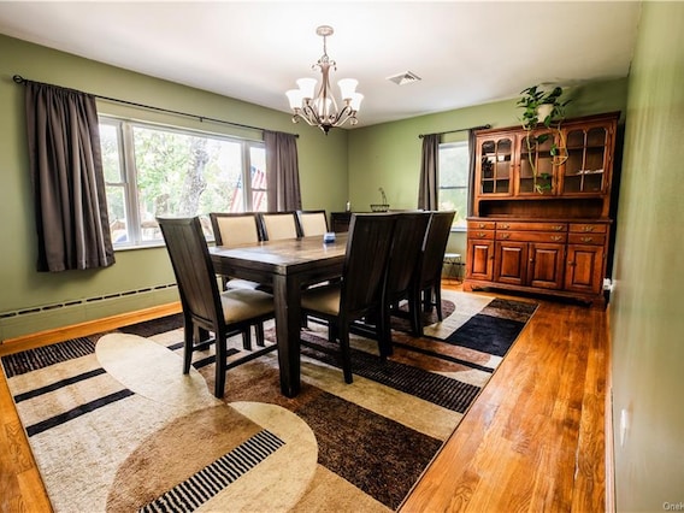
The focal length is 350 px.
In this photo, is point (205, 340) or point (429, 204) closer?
point (205, 340)

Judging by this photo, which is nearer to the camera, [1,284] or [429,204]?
[1,284]

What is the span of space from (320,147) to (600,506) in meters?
5.25

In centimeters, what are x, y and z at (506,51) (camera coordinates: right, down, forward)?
(144, -180, 305)

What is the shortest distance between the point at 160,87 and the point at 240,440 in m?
3.63

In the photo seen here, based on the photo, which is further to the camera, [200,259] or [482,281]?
[482,281]

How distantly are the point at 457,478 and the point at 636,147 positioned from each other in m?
2.06

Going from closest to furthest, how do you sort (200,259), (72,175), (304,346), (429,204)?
(200,259), (304,346), (72,175), (429,204)

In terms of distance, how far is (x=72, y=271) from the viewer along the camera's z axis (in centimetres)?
312

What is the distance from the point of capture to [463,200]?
5088 millimetres

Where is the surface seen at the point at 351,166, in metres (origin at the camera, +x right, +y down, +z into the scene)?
(0.16, -1.59, 6.15)

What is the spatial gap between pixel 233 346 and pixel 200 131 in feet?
8.67

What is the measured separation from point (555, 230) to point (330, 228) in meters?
3.16

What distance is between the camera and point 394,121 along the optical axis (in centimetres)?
551

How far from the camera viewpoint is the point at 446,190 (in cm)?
519

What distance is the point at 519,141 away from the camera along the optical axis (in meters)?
4.09

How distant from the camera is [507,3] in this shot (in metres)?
2.33

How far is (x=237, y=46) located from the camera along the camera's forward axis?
2.92 m

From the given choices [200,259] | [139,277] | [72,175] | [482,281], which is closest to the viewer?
[200,259]

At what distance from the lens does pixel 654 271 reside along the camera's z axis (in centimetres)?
96

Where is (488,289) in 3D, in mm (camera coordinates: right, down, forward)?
(1859, 420, 4441)

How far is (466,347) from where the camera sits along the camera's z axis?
265 centimetres

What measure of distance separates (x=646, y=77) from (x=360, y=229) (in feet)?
5.32
